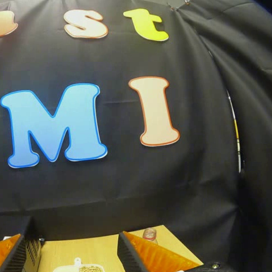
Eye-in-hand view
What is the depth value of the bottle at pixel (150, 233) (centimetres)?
36.2
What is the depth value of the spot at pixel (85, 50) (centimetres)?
59.1
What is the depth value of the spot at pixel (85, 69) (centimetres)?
58.4
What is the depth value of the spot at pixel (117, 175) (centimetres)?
60.6
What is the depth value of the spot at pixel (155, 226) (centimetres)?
68.3
